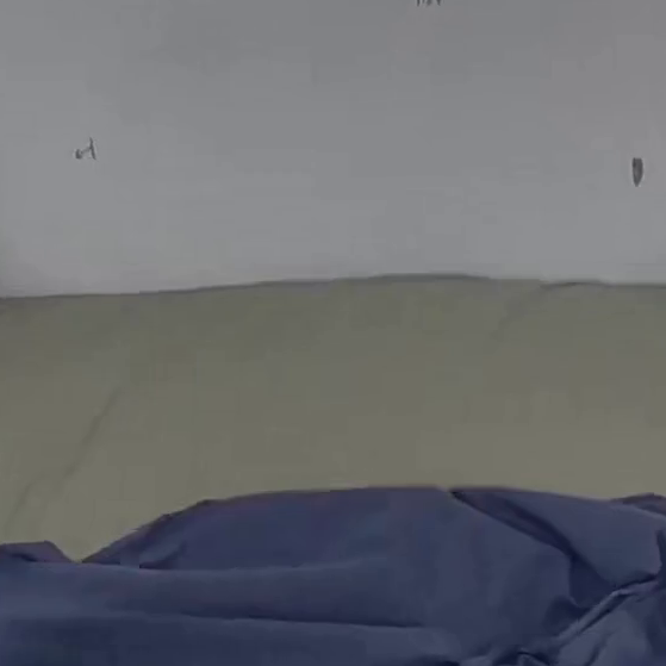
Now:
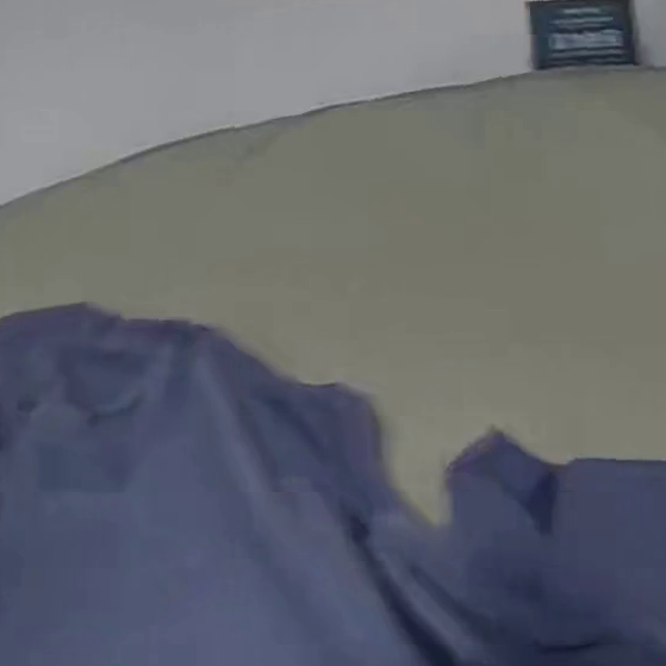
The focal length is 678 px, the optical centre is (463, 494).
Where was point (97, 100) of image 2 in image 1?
[332, 206]
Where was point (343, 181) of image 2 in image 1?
[623, 378]
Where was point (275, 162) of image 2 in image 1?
[538, 333]
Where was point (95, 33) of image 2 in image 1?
[348, 139]
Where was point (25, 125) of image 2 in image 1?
[252, 207]
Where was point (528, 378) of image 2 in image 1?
out of view
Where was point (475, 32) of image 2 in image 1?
out of view
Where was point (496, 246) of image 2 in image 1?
out of view
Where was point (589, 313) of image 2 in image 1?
out of view
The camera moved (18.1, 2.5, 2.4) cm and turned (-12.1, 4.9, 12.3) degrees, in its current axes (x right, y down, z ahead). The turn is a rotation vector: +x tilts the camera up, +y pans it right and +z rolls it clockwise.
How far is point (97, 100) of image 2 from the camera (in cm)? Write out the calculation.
Same point in image 1: (332, 206)
Lens distortion: too large to triangulate
Depth ≈ 89.9 cm
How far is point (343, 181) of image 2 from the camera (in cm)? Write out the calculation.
Same point in image 1: (623, 378)
Lens distortion: too large to triangulate
Depth ≈ 61.4 cm
